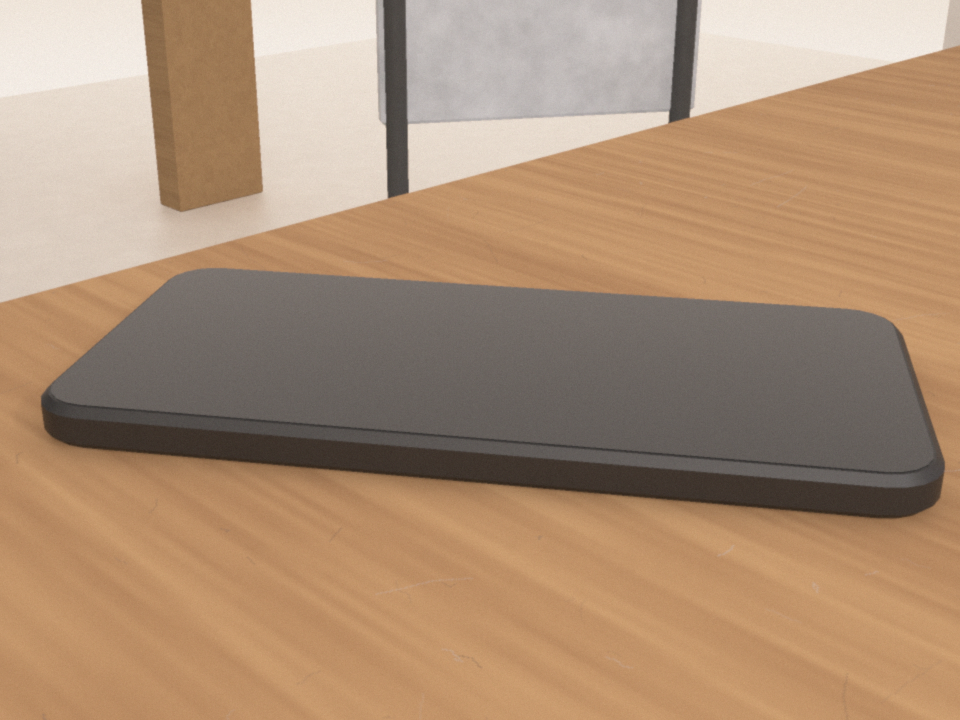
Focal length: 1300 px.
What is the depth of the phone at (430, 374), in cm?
23.9
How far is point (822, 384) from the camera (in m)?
0.235
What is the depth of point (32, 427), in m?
0.235
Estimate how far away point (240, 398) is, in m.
0.228
